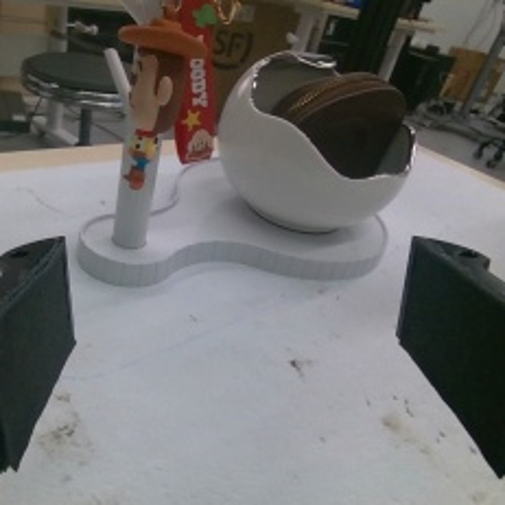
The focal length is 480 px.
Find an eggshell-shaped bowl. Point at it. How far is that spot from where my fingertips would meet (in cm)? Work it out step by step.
Where the fingertips would meet: pixel (235, 293), depth ≈ 11.4 cm
Eggshell-shaped bowl: pixel (289, 184), depth ≈ 29.9 cm
Ahead = object depth − fingertip depth = 29.9 − 11.4 = 18.5 cm
Right of the fingertips ≈ 5.0 cm
Down from the fingertips ≈ -5.7 cm
Straight-line distance = √(ahead² + right² + down²) = √(18.5² + 5.0² + (-5.7)²) = 20.0 cm
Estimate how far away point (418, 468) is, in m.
0.203
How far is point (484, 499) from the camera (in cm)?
19.6
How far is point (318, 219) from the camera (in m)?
0.314
